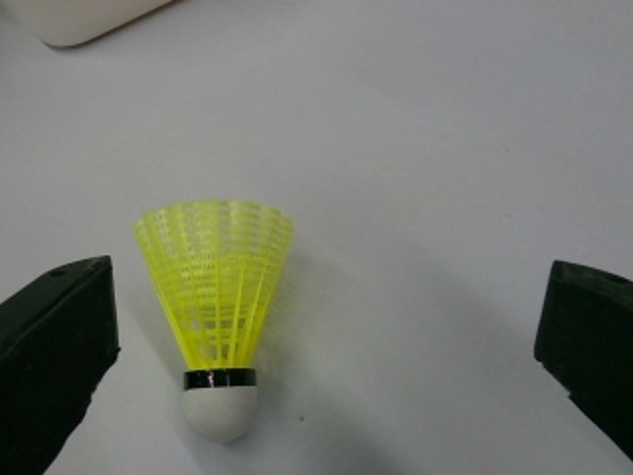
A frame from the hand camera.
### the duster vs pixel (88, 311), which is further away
not in the image

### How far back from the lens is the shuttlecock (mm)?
about 148mm

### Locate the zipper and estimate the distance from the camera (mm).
no zipper in this image

